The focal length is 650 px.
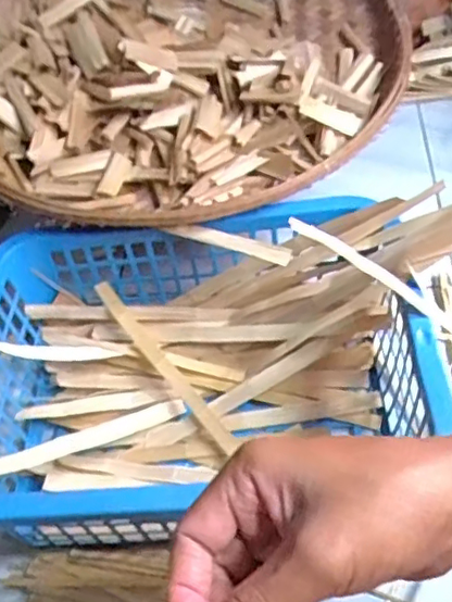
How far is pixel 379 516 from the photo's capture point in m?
0.25

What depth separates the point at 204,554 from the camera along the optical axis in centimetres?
27.3

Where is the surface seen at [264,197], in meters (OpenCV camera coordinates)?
(0.037, -0.100, 0.626)

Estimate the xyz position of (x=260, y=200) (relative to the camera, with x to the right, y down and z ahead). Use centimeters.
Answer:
(3.3, -9.8, 62.7)

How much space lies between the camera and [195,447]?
623 millimetres

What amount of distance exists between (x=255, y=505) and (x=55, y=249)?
0.47 m

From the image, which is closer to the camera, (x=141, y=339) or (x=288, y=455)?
(x=288, y=455)

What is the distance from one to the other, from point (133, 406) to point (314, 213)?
263 mm

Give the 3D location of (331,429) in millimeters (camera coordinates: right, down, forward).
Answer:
(102, 124, 631)

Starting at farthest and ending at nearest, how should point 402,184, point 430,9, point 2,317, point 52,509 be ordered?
point 430,9
point 402,184
point 2,317
point 52,509

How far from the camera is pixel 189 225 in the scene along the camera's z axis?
0.62 meters

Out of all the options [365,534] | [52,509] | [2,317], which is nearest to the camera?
[365,534]

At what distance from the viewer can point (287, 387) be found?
65.7cm

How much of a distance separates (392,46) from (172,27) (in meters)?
0.28

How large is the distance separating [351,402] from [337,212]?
0.18m

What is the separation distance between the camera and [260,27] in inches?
33.69

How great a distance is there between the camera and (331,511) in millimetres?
250

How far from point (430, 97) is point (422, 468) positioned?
33.08 inches

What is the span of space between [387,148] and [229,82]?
0.26 meters

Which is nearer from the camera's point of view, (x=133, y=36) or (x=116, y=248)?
(x=116, y=248)

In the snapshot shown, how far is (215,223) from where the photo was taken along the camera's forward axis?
63.3 cm

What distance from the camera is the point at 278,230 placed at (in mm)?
659

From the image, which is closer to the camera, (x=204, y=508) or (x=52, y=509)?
(x=204, y=508)
